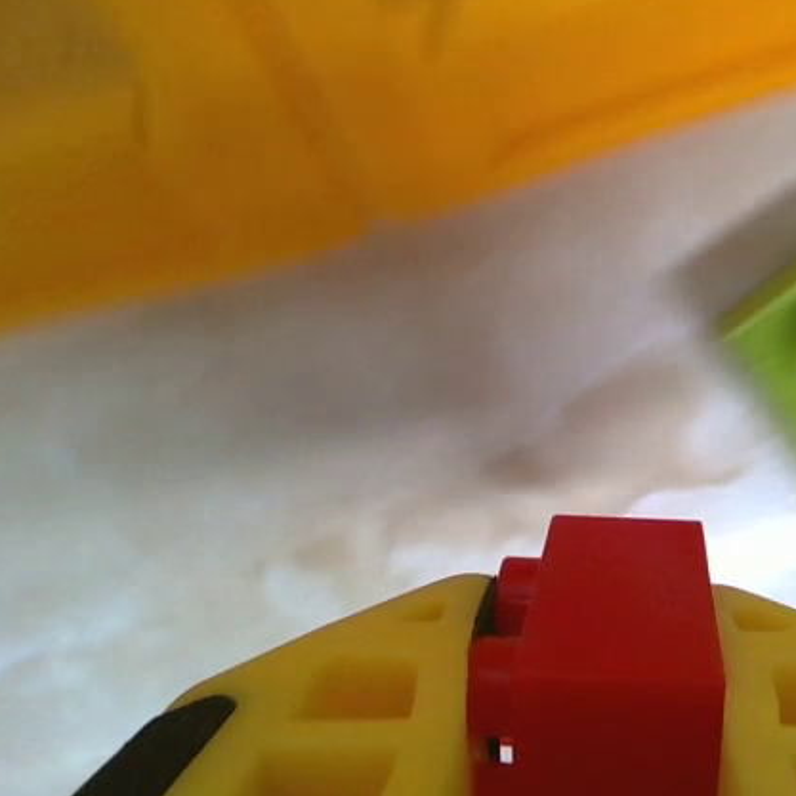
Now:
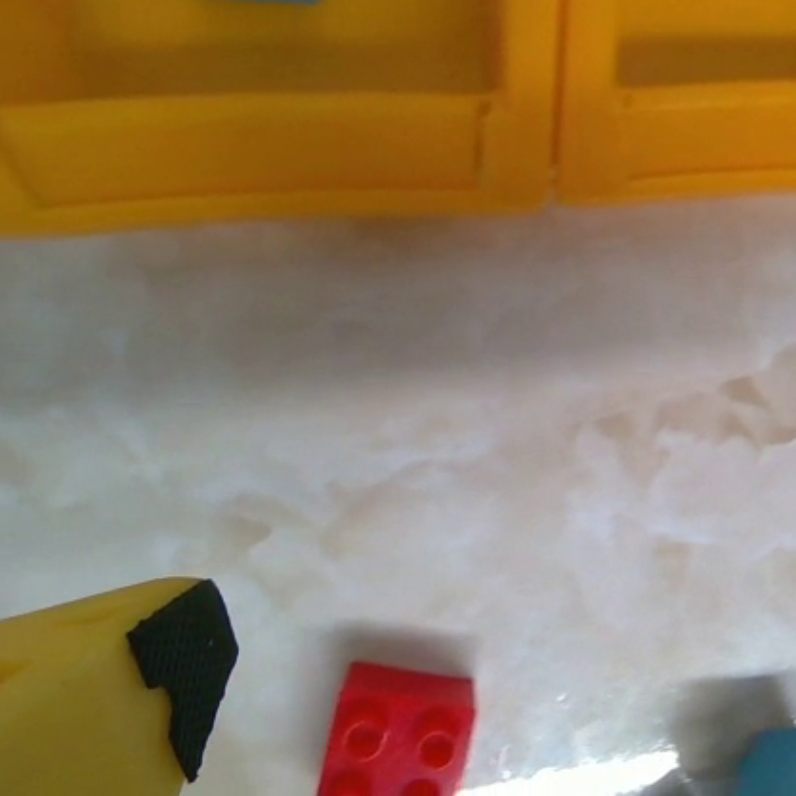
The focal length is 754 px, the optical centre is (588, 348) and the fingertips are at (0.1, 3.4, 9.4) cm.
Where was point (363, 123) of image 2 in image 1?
out of view
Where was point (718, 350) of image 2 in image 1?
[468, 412]
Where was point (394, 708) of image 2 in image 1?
out of view
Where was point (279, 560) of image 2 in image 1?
out of view
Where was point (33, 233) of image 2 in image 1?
out of view
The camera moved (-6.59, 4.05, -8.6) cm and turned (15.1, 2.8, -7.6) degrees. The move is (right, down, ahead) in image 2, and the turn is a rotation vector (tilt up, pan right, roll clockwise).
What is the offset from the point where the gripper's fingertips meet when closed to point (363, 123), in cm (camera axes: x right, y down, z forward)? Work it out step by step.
Same point in image 1: out of view, so can't triangulate
Estimated depth ≈ 15.0 cm
Right of the camera = (x - centre x) · depth / focal length = (363 - 588) · 15.0 / 754 = -4.5 cm
Down from the camera = (y - centre y) · depth / focal length = (123 - 348) · 15.0 / 754 = -4.5 cm
From the fingertips = (right, down, depth) - fingertips = (-4.5, -4.5, 15.0) - (0.1, 3.4, 9.4) = (-4.6, -7.9, 5.6) cm
Between the fingers? no
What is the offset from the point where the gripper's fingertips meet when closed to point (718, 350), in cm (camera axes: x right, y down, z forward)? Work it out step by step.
Same point in image 1: (468, 412)
Lens distortion: small
With the camera's turn undone = (468, 412) rotated by (-15.1, -2.8, 7.6) degrees = (400, 602)
Disparity in x = 400 - 718 = -318 px
Pixels from centre = 400 - 588 = -188 px
Depth = (focal length · move right - pixels from centre · move ahead) / disparity = (754 · (-6.59) - (-188) · (-8.6)) / (-318) = (-4968.86 - 1616.8) / (-318) = -6585.66 / (-318) = 20.7 cm
Right of the camera = (x - centre x) · depth / focal length = (718 - 588) · 20.7 / 754 = 3.6 cm
Down from the camera = (y - centre y) · depth / focal length = (350 - 348) · 20.7 / 754 = 0.1 cm
From the fingertips = (right, down, depth) - fingertips = (3.6, 0.1, 20.7) - (0.1, 3.4, 9.4) = (3.5, -3.3, 11.3) cm
Between the fingers? no
